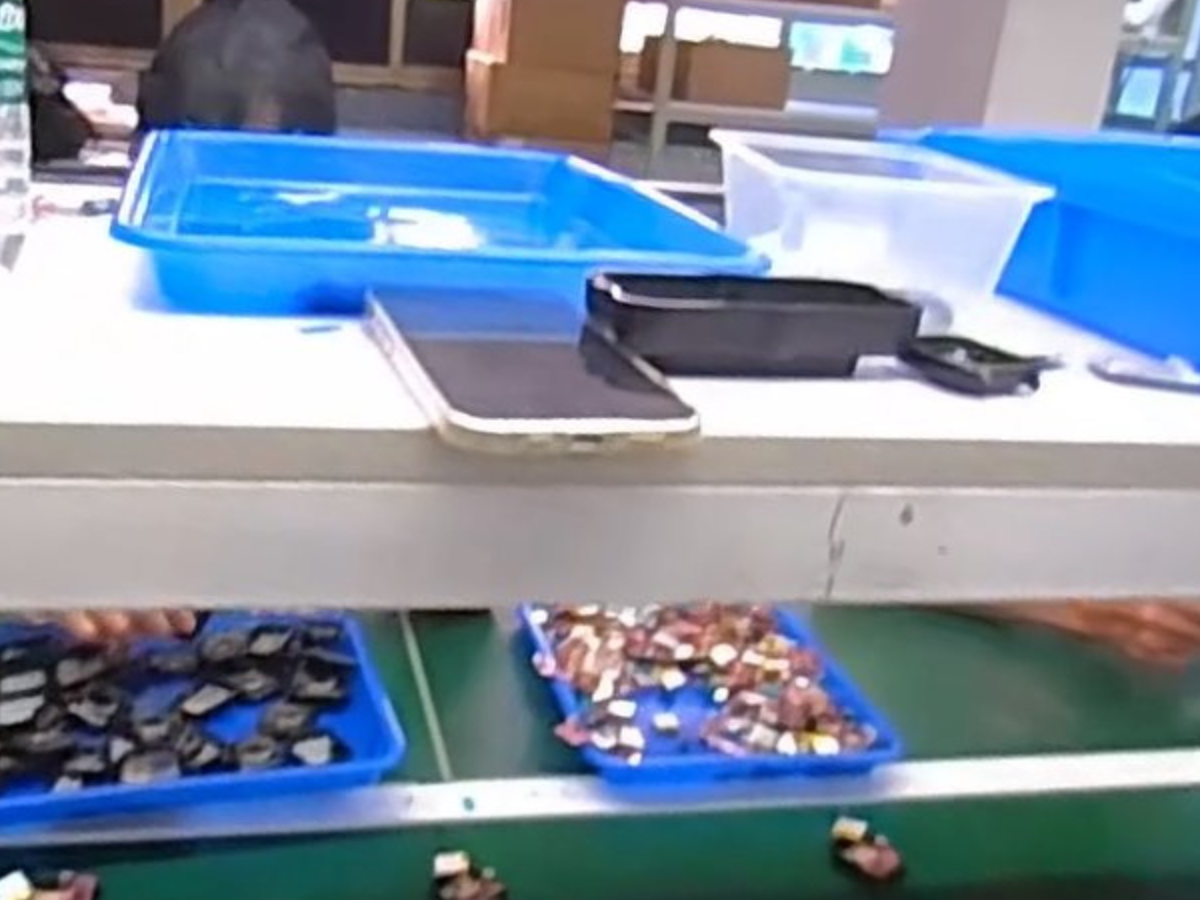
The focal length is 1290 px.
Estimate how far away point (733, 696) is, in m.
1.031
